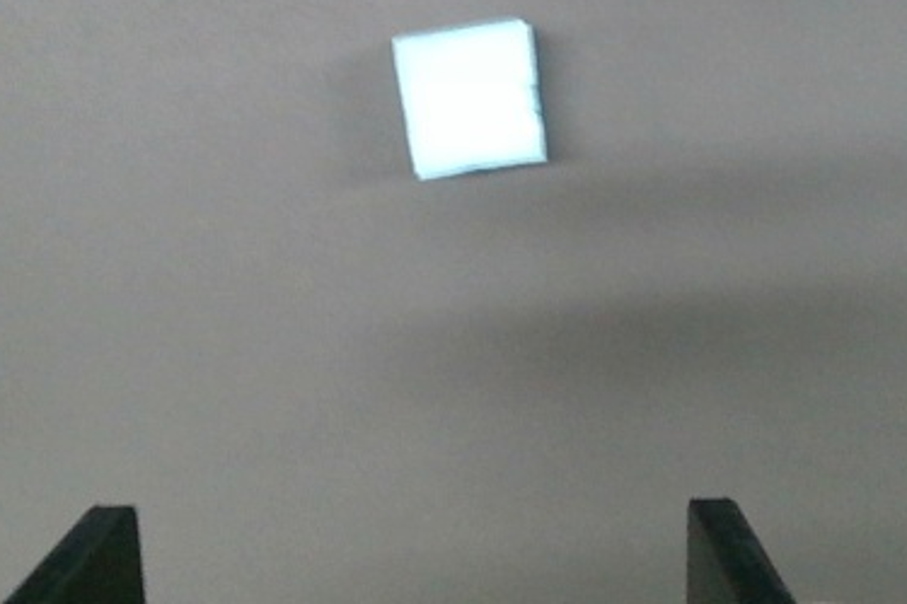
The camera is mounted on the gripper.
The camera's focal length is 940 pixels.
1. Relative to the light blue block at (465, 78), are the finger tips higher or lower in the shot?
lower
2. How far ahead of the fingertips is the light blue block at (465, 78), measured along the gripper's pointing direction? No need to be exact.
10 inches
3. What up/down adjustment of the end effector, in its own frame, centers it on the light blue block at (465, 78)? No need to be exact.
up: 4 inches
